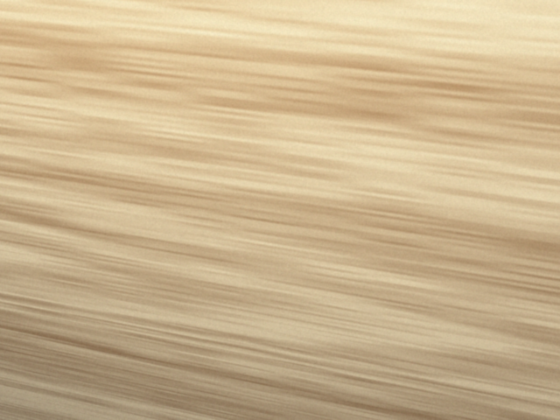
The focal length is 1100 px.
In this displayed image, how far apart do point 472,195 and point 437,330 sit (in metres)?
0.07

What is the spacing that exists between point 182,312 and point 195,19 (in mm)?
141

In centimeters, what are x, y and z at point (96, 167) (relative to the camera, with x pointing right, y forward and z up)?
(-5.6, 33.8, 1.3)

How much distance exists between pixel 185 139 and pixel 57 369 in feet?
0.59

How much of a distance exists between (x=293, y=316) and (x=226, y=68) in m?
0.11

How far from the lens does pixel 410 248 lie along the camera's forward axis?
317 millimetres

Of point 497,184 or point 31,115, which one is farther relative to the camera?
point 31,115

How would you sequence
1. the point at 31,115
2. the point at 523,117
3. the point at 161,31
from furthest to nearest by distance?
the point at 31,115, the point at 161,31, the point at 523,117

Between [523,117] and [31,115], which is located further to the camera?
[31,115]

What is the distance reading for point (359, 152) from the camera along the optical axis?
0.29 m

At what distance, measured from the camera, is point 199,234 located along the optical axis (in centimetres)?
34.7

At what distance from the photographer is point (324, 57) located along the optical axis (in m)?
0.27

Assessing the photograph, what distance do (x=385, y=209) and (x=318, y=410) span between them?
0.13 m

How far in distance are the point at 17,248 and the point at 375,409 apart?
140 mm

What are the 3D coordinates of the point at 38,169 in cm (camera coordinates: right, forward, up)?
(-7.6, 35.0, 1.3)

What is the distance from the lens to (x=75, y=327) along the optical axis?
16.67 inches

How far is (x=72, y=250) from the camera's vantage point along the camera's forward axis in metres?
0.38

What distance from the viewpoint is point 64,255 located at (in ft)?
1.26

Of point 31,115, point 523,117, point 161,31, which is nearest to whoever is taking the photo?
point 523,117

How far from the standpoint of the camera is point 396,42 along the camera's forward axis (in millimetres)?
259

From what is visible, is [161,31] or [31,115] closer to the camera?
[161,31]

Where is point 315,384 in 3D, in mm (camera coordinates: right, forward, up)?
(13, 395, -63)

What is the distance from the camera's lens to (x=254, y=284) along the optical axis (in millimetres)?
359
